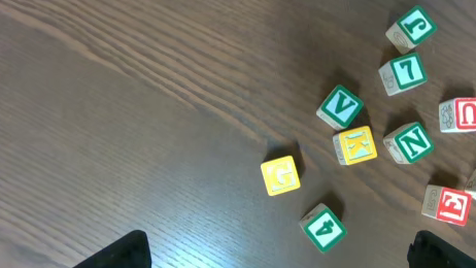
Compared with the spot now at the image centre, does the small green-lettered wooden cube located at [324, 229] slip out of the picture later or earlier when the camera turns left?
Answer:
earlier
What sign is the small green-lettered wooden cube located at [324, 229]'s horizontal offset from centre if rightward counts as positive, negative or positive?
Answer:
positive
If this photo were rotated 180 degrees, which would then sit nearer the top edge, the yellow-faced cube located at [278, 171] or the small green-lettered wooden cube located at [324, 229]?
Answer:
the small green-lettered wooden cube
